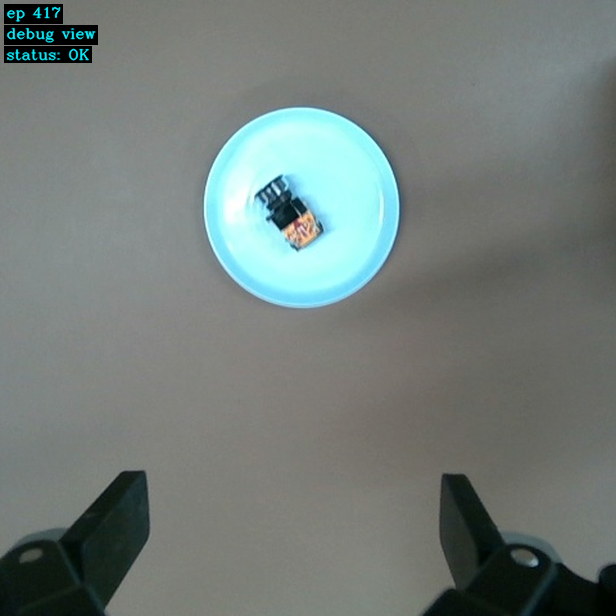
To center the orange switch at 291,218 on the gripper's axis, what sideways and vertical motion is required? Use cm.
left by 2.1 cm, then up by 12.3 cm
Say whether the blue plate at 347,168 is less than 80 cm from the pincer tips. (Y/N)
Y
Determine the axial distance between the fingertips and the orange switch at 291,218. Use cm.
30.6 cm
